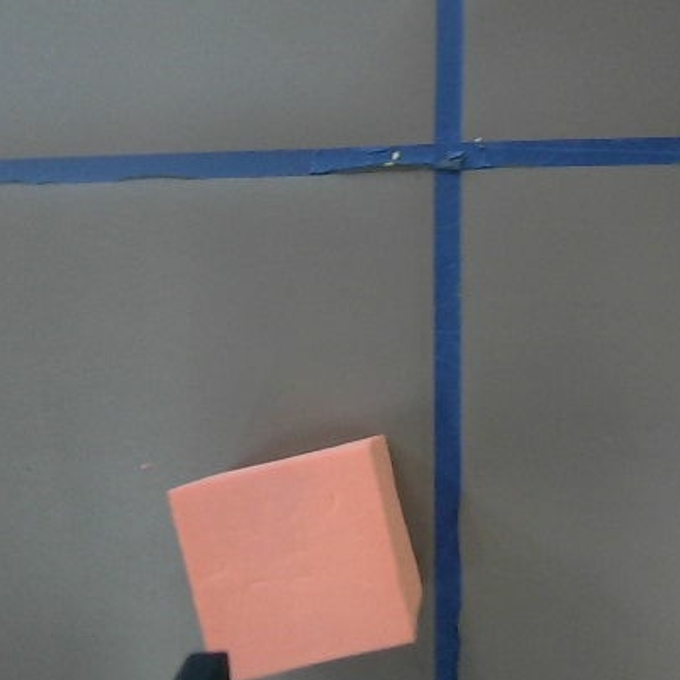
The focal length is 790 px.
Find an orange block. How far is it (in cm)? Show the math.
Position in the image: (295, 545)
Opposite edges: (275, 462), (323, 660)
Span in pixels = sqrt((323 - 275)**2 + (660 - 462)**2) = 204 px
Physical span ~ 5.9 cm
Distance = focal length * physical span / span in pixels = 790 * 5.9 / 204 = 22.8 cm
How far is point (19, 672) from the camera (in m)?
0.294
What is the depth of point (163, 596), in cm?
29.3
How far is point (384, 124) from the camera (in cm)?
28.9
